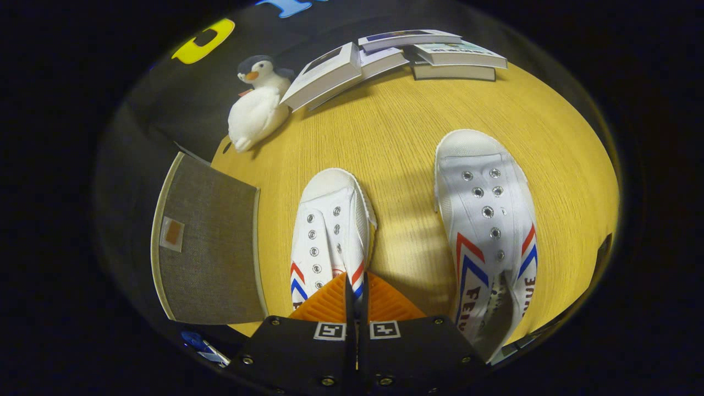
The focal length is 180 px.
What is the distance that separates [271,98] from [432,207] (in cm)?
39.2

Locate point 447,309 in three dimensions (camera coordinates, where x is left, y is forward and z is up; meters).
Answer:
(-0.090, 0.134, -0.119)

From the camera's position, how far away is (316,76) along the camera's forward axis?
236 millimetres

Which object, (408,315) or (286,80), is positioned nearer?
(408,315)

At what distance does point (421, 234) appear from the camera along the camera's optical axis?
0.17 metres

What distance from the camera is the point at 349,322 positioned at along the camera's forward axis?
0.248 feet

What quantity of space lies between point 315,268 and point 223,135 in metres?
0.96

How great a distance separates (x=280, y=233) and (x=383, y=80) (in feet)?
1.25

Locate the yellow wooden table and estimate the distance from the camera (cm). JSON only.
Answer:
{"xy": [396, 126], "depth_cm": 22.7}

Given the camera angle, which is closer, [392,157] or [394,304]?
[394,304]

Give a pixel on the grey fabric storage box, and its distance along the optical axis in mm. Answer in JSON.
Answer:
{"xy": [212, 247], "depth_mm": 180}

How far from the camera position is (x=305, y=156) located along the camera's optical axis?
282 millimetres

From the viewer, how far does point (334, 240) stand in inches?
5.86

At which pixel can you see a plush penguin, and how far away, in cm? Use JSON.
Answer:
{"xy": [257, 104], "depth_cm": 28.9}

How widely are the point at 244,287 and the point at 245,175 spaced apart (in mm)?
289

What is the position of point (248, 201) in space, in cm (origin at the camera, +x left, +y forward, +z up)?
(18.8, 27.6, 0.8)

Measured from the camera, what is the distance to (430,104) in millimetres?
216

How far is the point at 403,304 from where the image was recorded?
0.09m

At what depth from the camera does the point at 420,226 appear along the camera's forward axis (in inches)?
6.92
